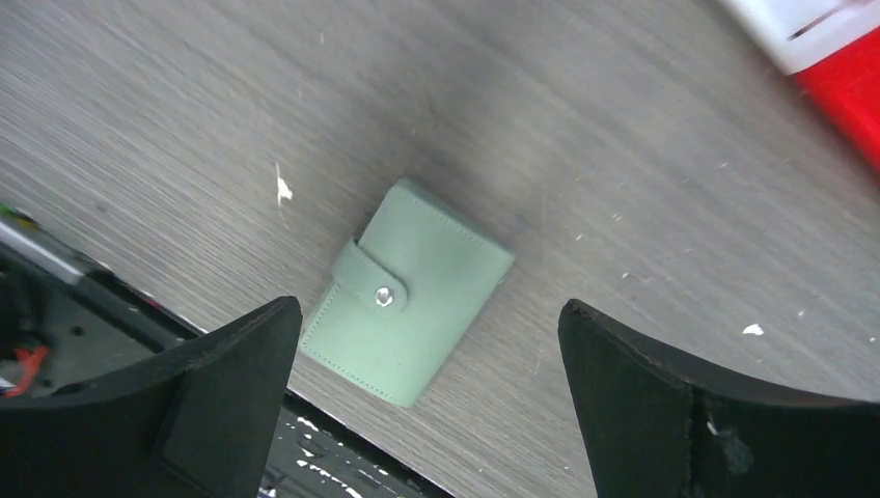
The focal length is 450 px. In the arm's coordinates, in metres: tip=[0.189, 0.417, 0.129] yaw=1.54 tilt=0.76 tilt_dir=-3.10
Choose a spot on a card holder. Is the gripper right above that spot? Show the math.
Card holder: pixel (422, 269)
Going straight down, the gripper lands at: (438, 270)
Offset right in the image ~ -0.008 m
Offset up in the image ~ 0.002 m
Image right, in the arm's axes = (cos(yaw), sin(yaw)) = (cos(1.54), sin(1.54)) = (0.031, 1.000)
Image up, in the arm's axes = (-sin(yaw), cos(yaw)) = (-1.000, 0.031)
Move = offset right * image right + offset up * image up = -0.008 * (0.031, 1.000) + 0.002 * (-1.000, 0.031) = (-0.002, -0.008) m
Target = tip + move = (0.189, 0.417) + (-0.002, -0.008) = (0.187, 0.409) m
Distance to move = sqrt((-0.002)**2 + (-0.008)**2) = 0.008 m
Lined up (within 0.02 m)? 0.008 < 0.02, so yes
